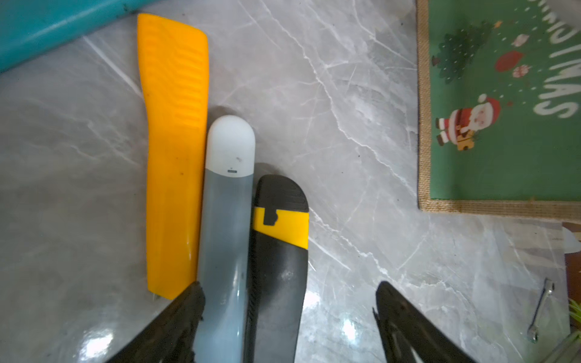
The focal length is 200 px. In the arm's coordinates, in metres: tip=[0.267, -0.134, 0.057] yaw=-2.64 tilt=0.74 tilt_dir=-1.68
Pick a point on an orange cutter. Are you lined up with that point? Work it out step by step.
Orange cutter: pixel (174, 157)
Spot straight below the gripper: (264, 274)
Offset right in the picture ≈ -0.051 m
Offset up in the picture ≈ 0.062 m
Picture right, in the arm's axes = (cos(yaw), sin(yaw)) = (cos(-2.64), sin(-2.64)) = (-0.877, -0.481)
Picture up, in the arm's axes = (-sin(yaw), cos(yaw)) = (0.481, -0.877)
Move = offset right · picture right + offset up · picture up = -0.051 · (-0.877, -0.481) + 0.062 · (0.481, -0.877) = (0.075, -0.030) m
New position = tip + move = (0.267, -0.134) + (0.075, -0.030) = (0.342, -0.164) m
Length of the move = √(0.075² + (-0.030)²) = 0.081 m
Lined up (within 0.02 m)? 0.081 ≥ 0.02, so no
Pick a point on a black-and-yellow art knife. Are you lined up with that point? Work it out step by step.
Black-and-yellow art knife: pixel (276, 267)
Spot straight below the gripper: (264, 274)
Offset right in the picture ≈ 0.006 m
Offset up in the picture ≈ 0.003 m
Picture right, in the arm's axes = (cos(yaw), sin(yaw)) = (cos(-2.64), sin(-2.64)) = (-0.877, -0.481)
Picture up, in the arm's axes = (-sin(yaw), cos(yaw)) = (0.481, -0.877)
Move = offset right · picture right + offset up · picture up = 0.006 · (-0.877, -0.481) + 0.003 · (0.481, -0.877) = (-0.004, -0.006) m
New position = tip + move = (0.267, -0.134) + (-0.004, -0.006) = (0.263, -0.140) m
Length of the move = √((-0.004)² + (-0.006)²) = 0.007 m
Lined up (within 0.02 m)? 0.007 < 0.02, so yes
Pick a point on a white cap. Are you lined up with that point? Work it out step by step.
White cap: pixel (231, 145)
Spot straight below the gripper: (264, 274)
Offset right in the picture ≈ -0.024 m
Offset up in the picture ≈ 0.070 m
Picture right, in the arm's axes = (cos(yaw), sin(yaw)) = (cos(-2.64), sin(-2.64)) = (-0.877, -0.481)
Picture up, in the arm's axes = (-sin(yaw), cos(yaw)) = (0.481, -0.877)
Move = offset right · picture right + offset up · picture up = -0.024 · (-0.877, -0.481) + 0.070 · (0.481, -0.877) = (0.055, -0.050) m
New position = tip + move = (0.267, -0.134) + (0.055, -0.050) = (0.322, -0.184) m
Length of the move = √(0.055² + (-0.050)²) = 0.074 m
Lined up (within 0.02 m)? 0.074 ≥ 0.02, so no
